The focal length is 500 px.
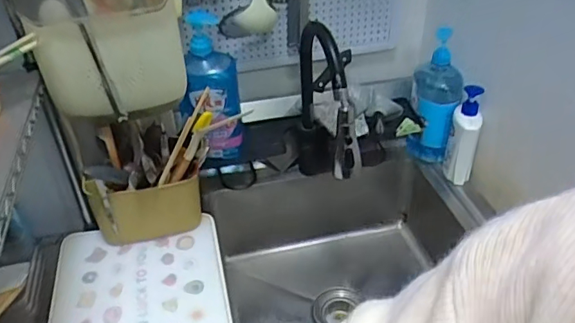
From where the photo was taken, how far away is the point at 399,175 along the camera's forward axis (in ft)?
3.608

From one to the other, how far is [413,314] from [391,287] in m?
0.863

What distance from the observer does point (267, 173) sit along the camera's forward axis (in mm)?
1125

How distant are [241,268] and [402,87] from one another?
0.542 m

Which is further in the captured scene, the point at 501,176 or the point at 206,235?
the point at 501,176

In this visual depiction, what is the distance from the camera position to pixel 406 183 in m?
1.113

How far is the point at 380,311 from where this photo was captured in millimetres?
323

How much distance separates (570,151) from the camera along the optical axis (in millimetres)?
1008

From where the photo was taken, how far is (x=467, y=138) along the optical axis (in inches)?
37.48

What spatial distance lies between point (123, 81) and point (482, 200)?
0.740 m

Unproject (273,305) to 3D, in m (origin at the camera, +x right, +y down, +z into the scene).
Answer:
(-0.030, 0.303, 1.059)

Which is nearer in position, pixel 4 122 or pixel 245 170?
pixel 4 122

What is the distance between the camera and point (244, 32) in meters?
1.047

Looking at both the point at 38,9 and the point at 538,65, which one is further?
the point at 538,65

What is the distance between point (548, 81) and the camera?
3.073 ft

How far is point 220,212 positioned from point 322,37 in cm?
44.3

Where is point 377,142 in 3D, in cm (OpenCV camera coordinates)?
(20.2, -4.2, 112.6)

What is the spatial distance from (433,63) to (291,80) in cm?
31.7

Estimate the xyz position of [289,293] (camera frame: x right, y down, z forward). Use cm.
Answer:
(0.5, 28.4, 108.1)

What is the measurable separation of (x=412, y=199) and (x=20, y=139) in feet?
2.713

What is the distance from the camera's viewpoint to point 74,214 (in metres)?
0.931

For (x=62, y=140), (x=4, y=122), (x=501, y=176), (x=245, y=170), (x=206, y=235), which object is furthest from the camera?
(x=245, y=170)

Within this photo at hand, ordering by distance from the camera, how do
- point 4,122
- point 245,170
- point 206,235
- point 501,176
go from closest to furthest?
point 4,122, point 206,235, point 501,176, point 245,170
